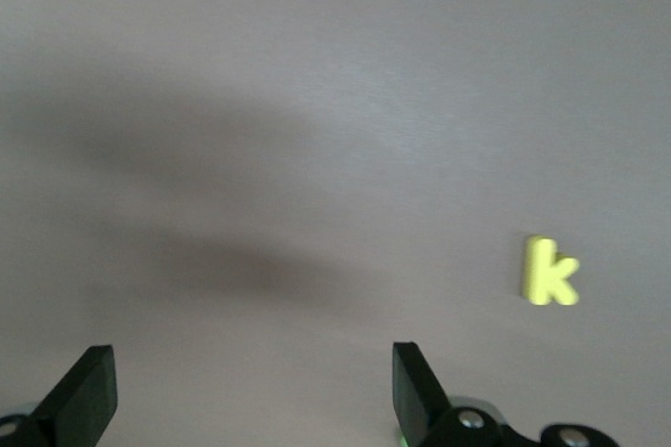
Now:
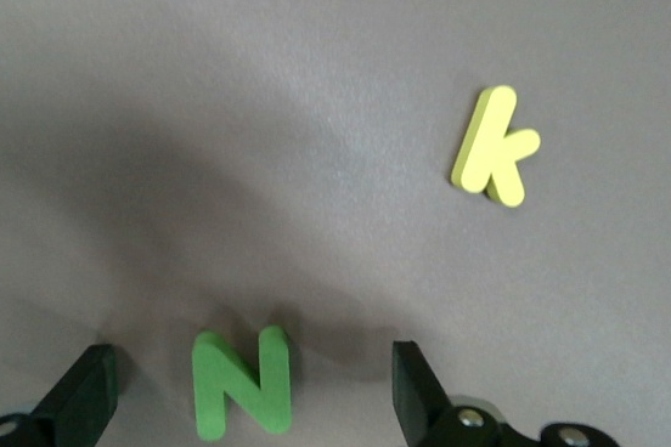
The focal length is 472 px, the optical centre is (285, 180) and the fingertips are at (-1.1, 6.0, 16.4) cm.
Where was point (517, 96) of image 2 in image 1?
[558, 244]
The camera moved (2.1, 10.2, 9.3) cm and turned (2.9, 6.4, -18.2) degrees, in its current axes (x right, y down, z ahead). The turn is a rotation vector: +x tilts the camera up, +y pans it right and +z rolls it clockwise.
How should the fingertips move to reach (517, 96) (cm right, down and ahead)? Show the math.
Same point in image 1: (558, 244)
Lens distortion: small
Without the rotation = (558, 244) rotated by (-2.9, -6.4, 18.2) degrees = (460, 335)
Parallax in y = 335 - 96 = 239 px
Pixels from centre = 335 - 180 = 155 px
Depth = (focal length * move down - pixels from centre * move ahead) / parallax = (472 * 10.2 - 155 * 9.3) / 239 = (4814.4 - 1441.5) / 239 = 3372.9 / 239 = 14.1 cm
Right of the camera = (x - centre x) * depth / focal length = (517 - 285) * 14.1 / 472 = 6.9 cm
Down from the camera = (y - centre y) * depth / focal length = (96 - 180) * 14.1 / 472 = -2.5 cm
From the fingertips = (right, down, depth) - fingertips = (6.9, -2.5, 14.1) - (-1.1, 6.0, 16.4) = (8.0, -8.5, -2.3) cm
Between the fingers? no
